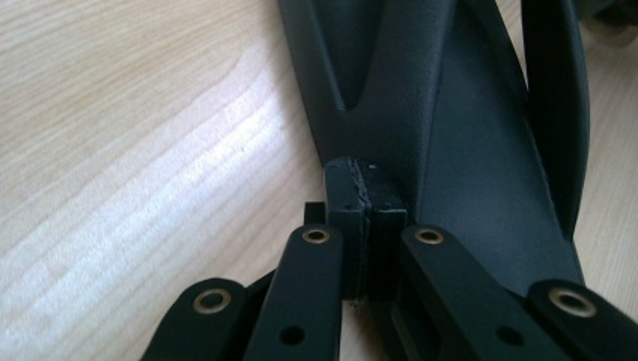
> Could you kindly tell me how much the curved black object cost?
Sorry, I can't tell its price from the photo.
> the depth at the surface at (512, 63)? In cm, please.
18.0 centimeters
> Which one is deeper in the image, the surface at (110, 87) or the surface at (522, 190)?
the surface at (522, 190)
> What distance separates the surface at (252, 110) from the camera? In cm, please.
13.4 centimeters
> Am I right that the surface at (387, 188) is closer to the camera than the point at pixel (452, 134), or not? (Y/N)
Y
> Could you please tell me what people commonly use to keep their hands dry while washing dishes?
Rubber gloves.
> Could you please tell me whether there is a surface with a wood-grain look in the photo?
Yes, there is.
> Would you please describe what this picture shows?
A black gripper with brass-coloured rings at its joints is next to a smooth, curved black object on a light wood-grain surface.
